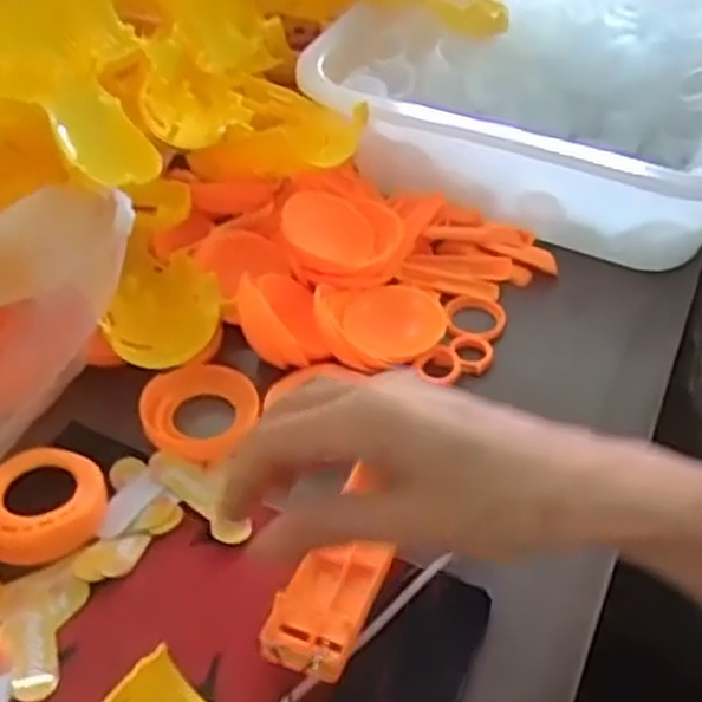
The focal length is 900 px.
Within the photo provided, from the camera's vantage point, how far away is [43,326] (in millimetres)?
453

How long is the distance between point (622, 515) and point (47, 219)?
0.915 ft

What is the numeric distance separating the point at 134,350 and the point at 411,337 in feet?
0.475

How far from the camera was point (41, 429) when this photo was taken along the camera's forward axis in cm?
44.9

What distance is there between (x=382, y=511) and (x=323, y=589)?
0.065 meters

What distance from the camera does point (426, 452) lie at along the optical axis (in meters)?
0.294

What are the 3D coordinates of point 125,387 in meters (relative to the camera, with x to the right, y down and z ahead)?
(-0.114, 0.018, 0.458)

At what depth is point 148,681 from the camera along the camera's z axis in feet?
1.081

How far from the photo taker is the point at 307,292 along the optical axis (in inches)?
19.71

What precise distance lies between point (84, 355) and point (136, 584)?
12.6 cm

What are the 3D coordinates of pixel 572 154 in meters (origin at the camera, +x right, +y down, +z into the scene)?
(0.118, -0.104, 0.472)

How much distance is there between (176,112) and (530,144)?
20.9 cm

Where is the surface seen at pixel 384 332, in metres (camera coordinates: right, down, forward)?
(0.018, -0.010, 0.466)

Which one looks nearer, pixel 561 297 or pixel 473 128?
pixel 473 128

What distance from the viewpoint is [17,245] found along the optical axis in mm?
401

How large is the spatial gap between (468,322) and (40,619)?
0.273 m

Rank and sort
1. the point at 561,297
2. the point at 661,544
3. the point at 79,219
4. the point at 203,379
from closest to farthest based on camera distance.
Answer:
the point at 661,544, the point at 79,219, the point at 203,379, the point at 561,297

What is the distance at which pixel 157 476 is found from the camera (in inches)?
16.58

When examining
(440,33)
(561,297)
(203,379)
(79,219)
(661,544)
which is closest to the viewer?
(661,544)

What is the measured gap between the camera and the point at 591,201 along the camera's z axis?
19.49 inches

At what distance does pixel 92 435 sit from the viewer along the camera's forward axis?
453 mm

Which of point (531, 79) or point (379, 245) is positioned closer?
point (379, 245)

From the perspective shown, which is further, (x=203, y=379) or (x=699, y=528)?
(x=203, y=379)
